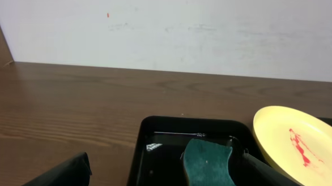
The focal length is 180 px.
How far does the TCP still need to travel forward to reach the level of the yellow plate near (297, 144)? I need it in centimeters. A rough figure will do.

That'd be 18 cm.

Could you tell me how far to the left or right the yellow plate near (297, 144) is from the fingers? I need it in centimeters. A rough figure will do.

Looks like 23 cm right.

